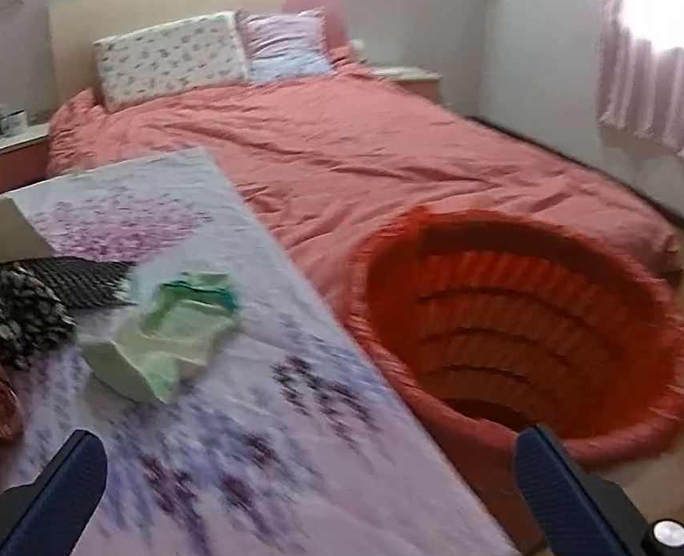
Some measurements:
Operator: What depth does the camera see the surface at column 120, row 222 at, in centimetres? Just the number.
Robot: 42.5
Operator: distance the surface at column 352, row 394 and the surface at column 120, row 222
Answer in centimetres. Just the number.
Robot: 29.3
Operator: distance camera the surface at column 101, row 185
Answer in centimetres. Just the number.
Robot: 50.6
